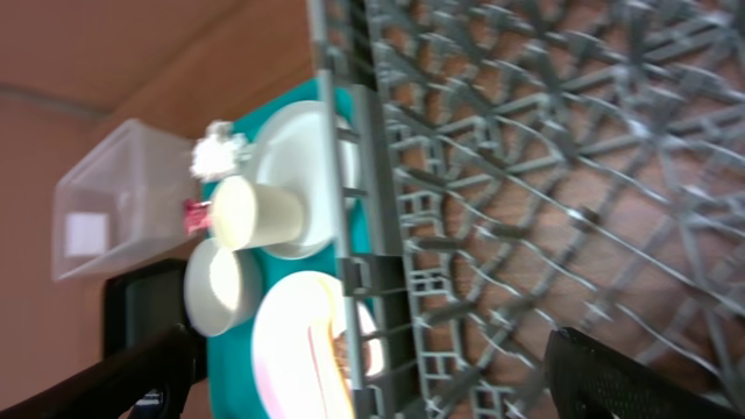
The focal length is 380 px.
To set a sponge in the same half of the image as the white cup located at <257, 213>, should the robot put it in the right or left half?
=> left
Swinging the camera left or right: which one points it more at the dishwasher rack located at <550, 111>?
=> right
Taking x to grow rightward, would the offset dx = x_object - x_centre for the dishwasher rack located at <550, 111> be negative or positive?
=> positive
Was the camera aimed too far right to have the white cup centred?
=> yes
